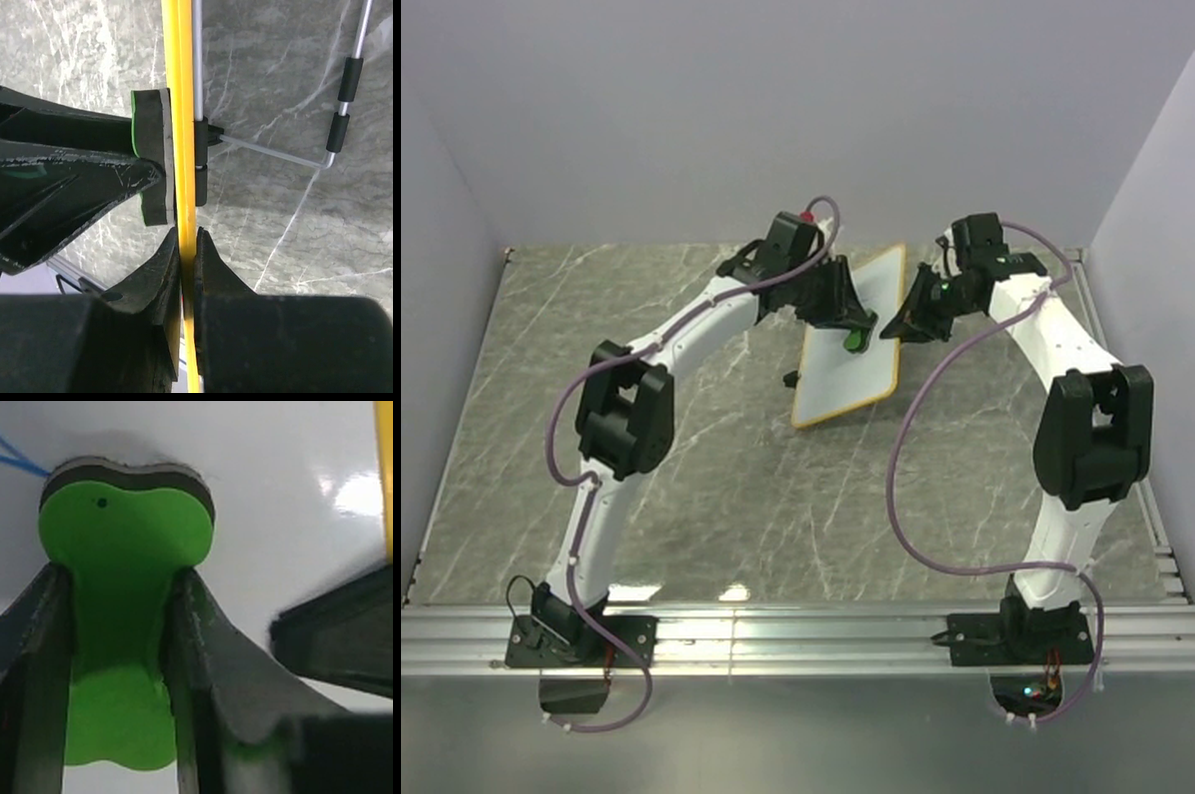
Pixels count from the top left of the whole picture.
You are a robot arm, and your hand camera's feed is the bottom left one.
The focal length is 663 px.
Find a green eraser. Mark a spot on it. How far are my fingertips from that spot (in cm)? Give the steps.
Where the fingertips would meet: at (127, 580), depth ≈ 14.9 cm
Green eraser: at (125, 523), depth ≈ 13.5 cm
Ahead = object depth − fingertip depth = 13.5 − 14.9 = -1.4 cm
Right of the fingertips ≈ 0.0 cm
Down from the fingertips ≈ -1.3 cm
Straight-line distance = √(ahead² + right² + down²) = √((-1.4)² + 0.0² + (-1.3)²) = 1.9 cm
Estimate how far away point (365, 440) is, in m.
0.148
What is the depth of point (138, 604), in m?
0.140
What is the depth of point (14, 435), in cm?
15.0
